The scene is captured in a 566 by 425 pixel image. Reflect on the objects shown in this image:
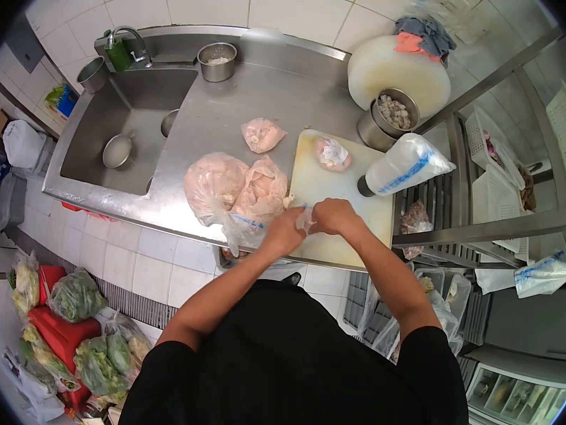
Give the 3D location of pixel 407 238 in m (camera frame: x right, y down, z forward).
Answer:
(0.519, 0.103, 0.799)

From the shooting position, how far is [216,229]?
23.43 inches

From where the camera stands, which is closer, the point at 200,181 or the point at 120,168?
the point at 200,181

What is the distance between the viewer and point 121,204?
0.552 m

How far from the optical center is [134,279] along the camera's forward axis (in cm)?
126.6

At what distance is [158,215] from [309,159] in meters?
0.485

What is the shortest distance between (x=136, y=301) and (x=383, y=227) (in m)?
1.664

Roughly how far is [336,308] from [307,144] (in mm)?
1305

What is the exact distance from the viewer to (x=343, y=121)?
0.726m

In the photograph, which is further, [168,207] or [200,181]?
[168,207]

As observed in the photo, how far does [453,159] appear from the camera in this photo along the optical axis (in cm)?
53.3

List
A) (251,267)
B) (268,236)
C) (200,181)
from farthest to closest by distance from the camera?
(200,181) → (268,236) → (251,267)

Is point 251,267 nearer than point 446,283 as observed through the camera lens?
Yes

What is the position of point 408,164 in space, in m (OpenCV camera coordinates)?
(0.266, -0.105, 0.402)

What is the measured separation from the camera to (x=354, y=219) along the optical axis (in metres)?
0.435

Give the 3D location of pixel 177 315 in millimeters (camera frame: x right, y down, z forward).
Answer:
(-189, 182, 323)

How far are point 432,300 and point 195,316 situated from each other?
150.7cm

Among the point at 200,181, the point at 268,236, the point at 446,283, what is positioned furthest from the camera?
the point at 446,283

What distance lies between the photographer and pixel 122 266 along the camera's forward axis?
1.252 m

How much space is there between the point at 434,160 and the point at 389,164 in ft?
0.372

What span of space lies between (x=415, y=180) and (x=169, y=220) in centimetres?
65.8

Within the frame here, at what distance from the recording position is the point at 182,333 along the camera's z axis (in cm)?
28.9

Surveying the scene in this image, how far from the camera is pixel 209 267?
1413 millimetres
